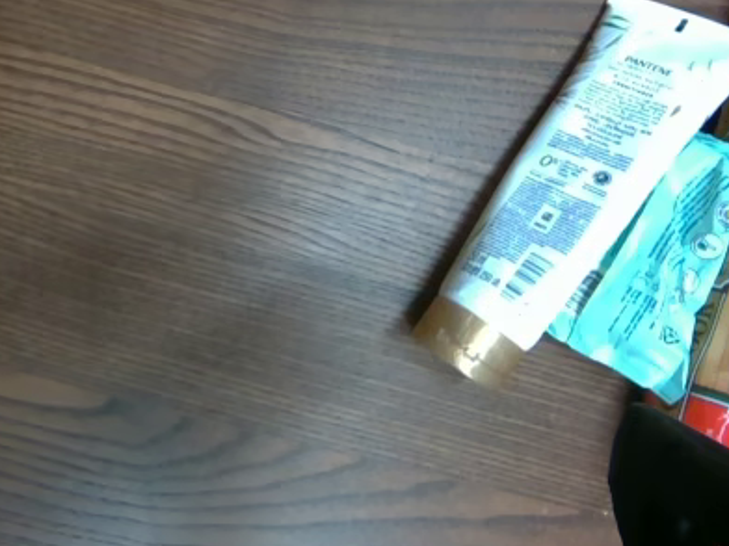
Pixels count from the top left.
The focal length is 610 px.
Query: Can the hand, opened 10 cm, get around the tube at pixel (666, 62)?
Result: yes
Query: How far does the camera sit from the tube at pixel (666, 62)? Use cm. Number only.
Result: 28.7
Query: How far off is the teal packet at pixel (724, 192) from whoever took this picture? Use cm. Number only.
Result: 27.8
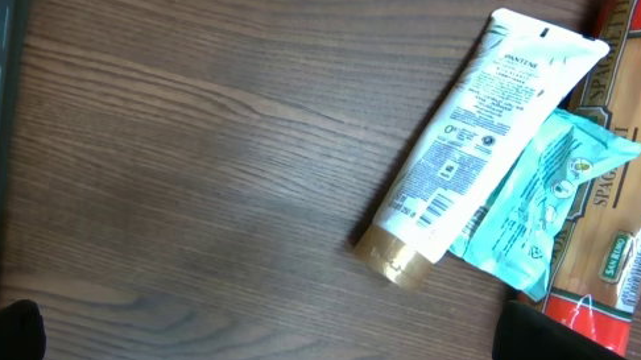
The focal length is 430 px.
Query: How far does the camera sit from the tube at pixel (533, 60)? Use cm. Number only.
Result: 28.7
Query: How far off is the teal packet at pixel (574, 150) from whoever took this picture? Use cm. Number only.
Result: 27.8
